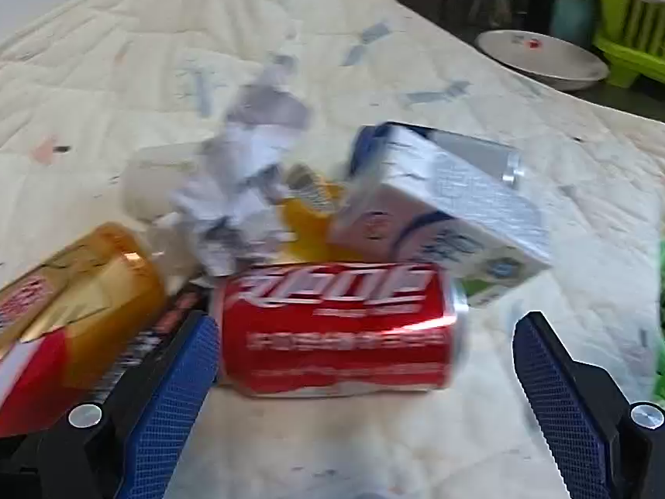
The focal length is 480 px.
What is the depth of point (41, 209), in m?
0.31
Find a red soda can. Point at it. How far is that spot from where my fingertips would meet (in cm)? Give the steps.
Where the fingertips would meet: pixel (365, 319), depth ≈ 13.1 cm
Red soda can: pixel (340, 329), depth ≈ 19.6 cm
Forward = object depth - fingertip depth = 19.6 - 13.1 = 6.5 cm
Right of the fingertips ≈ -1.1 cm
Down from the fingertips ≈ 2.2 cm
Distance = √(forward² + right² + down²) = √(6.5² + (-1.1)² + 2.2²) = 6.9 cm
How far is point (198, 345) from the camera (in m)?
0.10
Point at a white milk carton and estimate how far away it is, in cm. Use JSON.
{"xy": [441, 213], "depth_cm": 22.4}
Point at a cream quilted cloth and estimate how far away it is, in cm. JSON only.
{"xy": [69, 66], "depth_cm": 35.0}
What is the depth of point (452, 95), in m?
0.49
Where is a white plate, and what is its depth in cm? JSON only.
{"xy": [542, 54], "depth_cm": 64.7}
